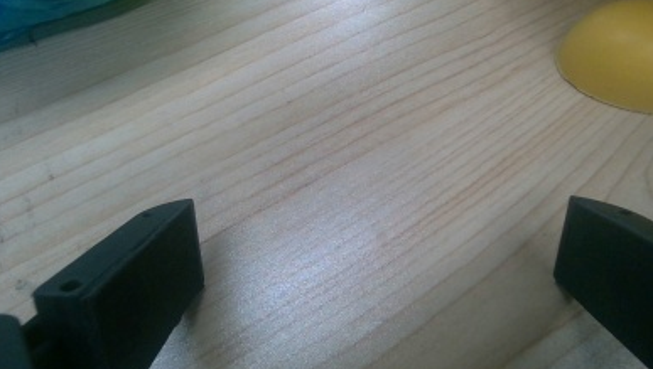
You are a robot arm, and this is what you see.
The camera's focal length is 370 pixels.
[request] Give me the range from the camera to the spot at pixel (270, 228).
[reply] Approximately 4.1 in
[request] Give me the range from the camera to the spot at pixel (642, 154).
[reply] Approximately 4.4 in
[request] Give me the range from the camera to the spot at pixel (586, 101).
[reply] Approximately 4.8 in
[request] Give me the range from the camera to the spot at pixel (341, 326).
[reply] Approximately 3.6 in
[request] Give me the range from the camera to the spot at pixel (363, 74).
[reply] Approximately 5.0 in
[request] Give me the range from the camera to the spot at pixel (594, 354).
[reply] Approximately 3.4 in
